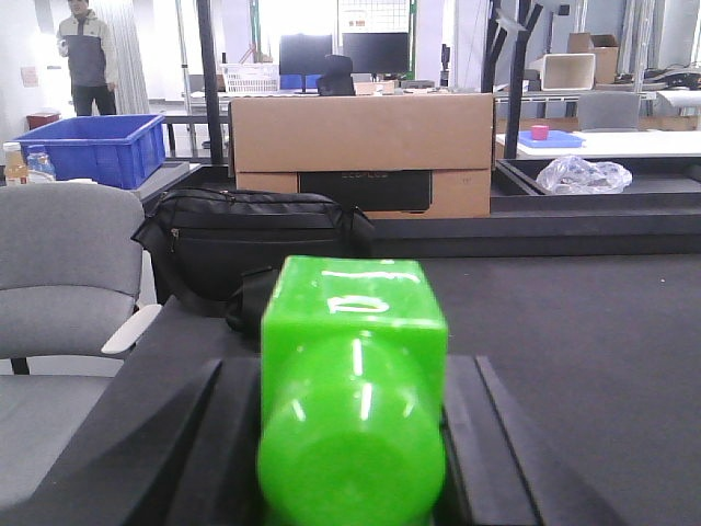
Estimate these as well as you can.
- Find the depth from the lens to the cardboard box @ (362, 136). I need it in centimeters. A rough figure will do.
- 93 centimeters
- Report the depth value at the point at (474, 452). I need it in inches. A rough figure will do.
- 3 inches
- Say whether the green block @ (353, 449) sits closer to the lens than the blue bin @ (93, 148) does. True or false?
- true
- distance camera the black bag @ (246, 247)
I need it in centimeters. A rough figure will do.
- 81 centimeters
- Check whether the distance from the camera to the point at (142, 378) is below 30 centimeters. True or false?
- false
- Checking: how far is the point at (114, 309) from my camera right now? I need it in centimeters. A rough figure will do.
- 120 centimeters
